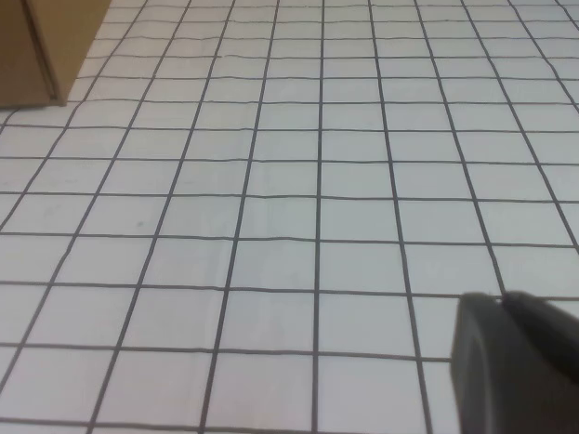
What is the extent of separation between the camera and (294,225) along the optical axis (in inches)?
13.10

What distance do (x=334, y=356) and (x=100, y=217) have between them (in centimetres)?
17.0

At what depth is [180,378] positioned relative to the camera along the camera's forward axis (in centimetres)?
25.6

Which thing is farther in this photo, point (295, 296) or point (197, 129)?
point (197, 129)

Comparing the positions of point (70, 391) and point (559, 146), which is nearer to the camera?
point (70, 391)

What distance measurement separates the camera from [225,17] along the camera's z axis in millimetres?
567

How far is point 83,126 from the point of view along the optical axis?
1.375 ft

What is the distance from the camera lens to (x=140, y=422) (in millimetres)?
240

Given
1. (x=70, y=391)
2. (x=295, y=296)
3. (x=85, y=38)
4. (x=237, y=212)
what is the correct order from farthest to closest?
(x=85, y=38), (x=237, y=212), (x=295, y=296), (x=70, y=391)

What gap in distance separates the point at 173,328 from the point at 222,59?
0.29m

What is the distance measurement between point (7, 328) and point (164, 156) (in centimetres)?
15.6

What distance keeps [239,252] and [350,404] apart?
0.360ft

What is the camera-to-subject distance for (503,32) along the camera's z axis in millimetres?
524

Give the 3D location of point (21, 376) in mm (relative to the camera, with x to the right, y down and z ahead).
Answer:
(-123, 74, 258)

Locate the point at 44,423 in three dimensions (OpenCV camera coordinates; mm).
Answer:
(-105, 89, 240)

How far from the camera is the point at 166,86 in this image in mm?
462

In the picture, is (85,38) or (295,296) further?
(85,38)

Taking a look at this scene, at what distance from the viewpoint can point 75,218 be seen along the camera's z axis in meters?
0.34

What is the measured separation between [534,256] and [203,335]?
183 mm

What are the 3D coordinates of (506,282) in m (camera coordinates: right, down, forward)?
(0.113, 0.035, 0.296)

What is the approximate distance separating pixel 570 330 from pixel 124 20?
557 millimetres

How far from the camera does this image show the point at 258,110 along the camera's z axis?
0.43 meters

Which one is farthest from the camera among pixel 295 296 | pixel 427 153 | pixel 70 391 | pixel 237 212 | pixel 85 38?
pixel 85 38
